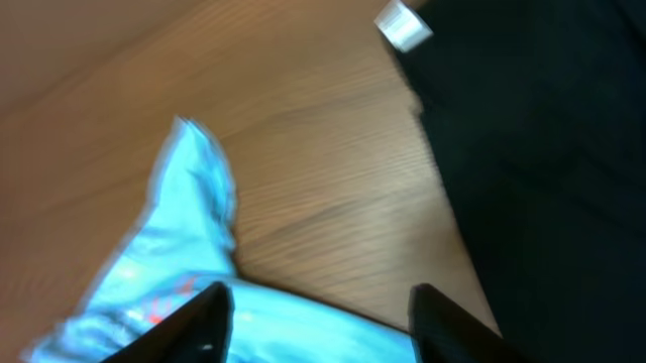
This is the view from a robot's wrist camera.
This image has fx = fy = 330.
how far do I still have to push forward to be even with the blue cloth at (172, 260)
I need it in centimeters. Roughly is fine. 20 cm or so.
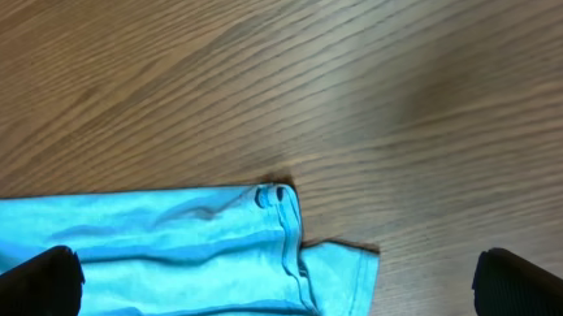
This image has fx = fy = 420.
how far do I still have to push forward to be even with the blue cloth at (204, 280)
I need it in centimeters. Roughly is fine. 22 cm or so.
